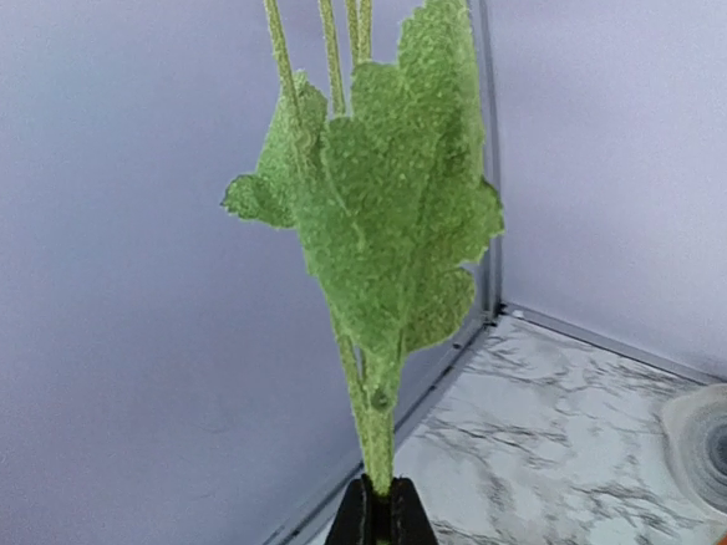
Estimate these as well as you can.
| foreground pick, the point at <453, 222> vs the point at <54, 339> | point at <453, 222> |
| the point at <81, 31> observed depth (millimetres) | 179 |
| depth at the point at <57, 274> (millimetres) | 212 |
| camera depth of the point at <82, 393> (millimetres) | 238 |
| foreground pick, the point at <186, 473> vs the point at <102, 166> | point at <102, 166> |
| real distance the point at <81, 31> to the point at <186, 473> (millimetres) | 343 |
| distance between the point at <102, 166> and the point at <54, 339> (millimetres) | 113 |
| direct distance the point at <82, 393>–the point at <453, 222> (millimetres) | 283 |
